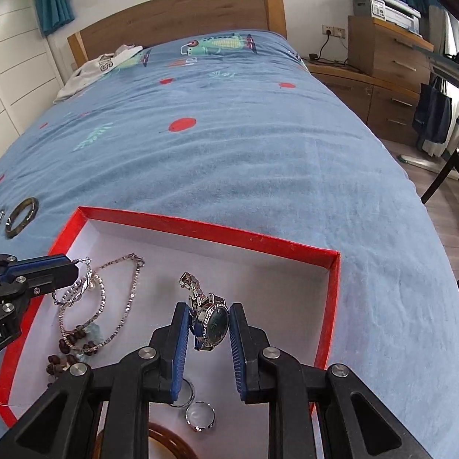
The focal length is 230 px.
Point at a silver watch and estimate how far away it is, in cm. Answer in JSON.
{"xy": [213, 320], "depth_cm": 10.9}
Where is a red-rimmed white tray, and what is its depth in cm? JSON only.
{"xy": [210, 228], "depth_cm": 13.6}
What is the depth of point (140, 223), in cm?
16.1
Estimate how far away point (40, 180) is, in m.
0.31
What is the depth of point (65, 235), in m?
0.17
